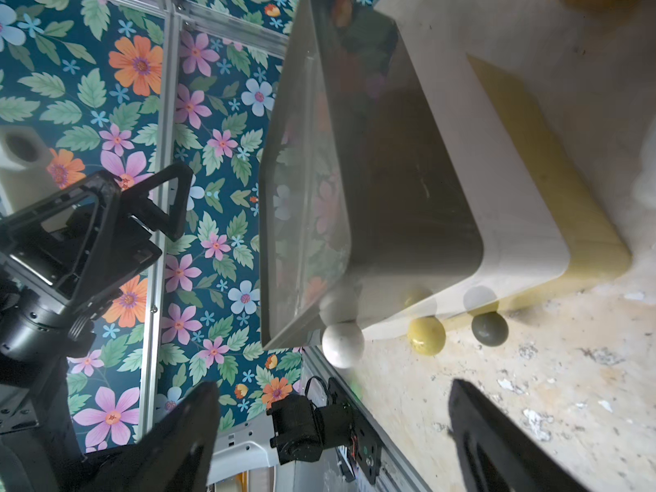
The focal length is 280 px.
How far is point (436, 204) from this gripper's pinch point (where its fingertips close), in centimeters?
9.1

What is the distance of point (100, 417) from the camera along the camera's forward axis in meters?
0.661

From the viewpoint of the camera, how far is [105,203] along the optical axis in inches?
6.34

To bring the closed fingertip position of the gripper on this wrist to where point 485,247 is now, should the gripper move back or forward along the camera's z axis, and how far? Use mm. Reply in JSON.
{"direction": "forward", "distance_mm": 36}

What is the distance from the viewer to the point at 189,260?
0.707 m

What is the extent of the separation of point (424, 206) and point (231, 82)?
754mm

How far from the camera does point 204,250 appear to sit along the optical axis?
720mm

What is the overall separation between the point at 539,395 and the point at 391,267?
8.97 inches

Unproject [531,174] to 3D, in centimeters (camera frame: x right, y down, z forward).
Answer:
(13.6, -4.5, 18.4)

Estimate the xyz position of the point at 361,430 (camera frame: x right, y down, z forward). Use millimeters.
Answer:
(58, 300, 488)

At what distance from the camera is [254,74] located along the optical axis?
2.378ft

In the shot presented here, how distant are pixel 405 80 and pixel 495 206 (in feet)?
0.283

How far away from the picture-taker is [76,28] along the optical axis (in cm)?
57.5

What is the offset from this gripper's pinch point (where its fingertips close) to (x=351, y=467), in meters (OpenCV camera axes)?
(0.042, 0.325, 0.412)

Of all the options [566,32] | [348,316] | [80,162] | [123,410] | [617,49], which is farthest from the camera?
[123,410]

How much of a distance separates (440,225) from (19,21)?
892mm

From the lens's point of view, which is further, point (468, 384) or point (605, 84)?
point (605, 84)

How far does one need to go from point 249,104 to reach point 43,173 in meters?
0.612

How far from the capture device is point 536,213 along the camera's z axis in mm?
164

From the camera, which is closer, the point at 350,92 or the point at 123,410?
the point at 350,92

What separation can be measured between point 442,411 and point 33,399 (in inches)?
16.48

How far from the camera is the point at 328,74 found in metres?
0.137

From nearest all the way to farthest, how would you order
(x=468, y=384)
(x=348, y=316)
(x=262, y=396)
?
(x=468, y=384) < (x=348, y=316) < (x=262, y=396)

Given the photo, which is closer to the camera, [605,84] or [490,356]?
[605,84]

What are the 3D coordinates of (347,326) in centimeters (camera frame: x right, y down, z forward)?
(1.3, 4.9, 18.3)

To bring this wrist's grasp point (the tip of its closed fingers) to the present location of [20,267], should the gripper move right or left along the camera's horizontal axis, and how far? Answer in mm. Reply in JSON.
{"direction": "left", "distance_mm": 176}

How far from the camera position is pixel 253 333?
79.2cm
